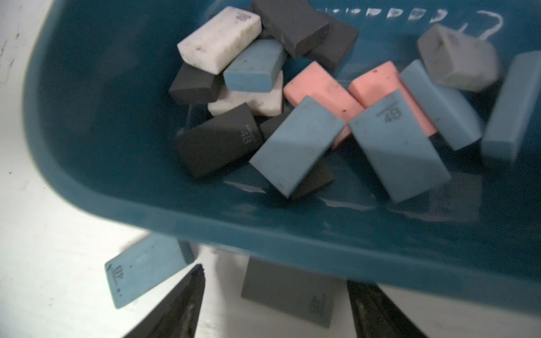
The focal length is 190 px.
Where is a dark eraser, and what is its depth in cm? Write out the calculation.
Pixel: (226, 139)
Endpoints: (182, 160), (255, 124)
Size in pixels = √((255 − 182)² + (160 − 124)²) = 81 px
Actual size ≈ 4.4 cm
Distance = focal length × actual size ÷ size in pixels = 190 × 4.4 ÷ 81 = 10.3 cm
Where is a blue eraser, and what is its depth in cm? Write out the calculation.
Pixel: (410, 169)
Endpoints: (372, 105), (423, 191)
Size in pixels = √((423 − 372)² + (191 − 105)²) = 100 px
Actual size ≈ 4.2 cm
Distance = focal length × actual size ÷ size in pixels = 190 × 4.2 ÷ 100 = 8.0 cm
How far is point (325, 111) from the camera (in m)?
0.092
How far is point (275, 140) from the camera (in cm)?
9.3
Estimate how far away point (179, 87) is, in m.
0.099
